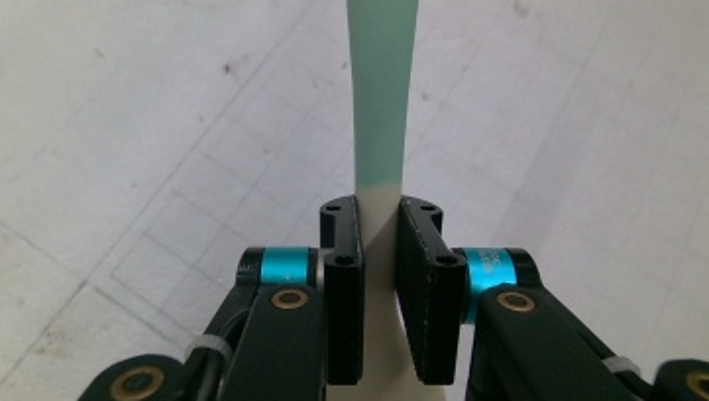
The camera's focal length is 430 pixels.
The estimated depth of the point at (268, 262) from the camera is 81 millimeters.
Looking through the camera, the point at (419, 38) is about 206 millimeters away.
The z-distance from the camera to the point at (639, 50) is 218 millimeters.
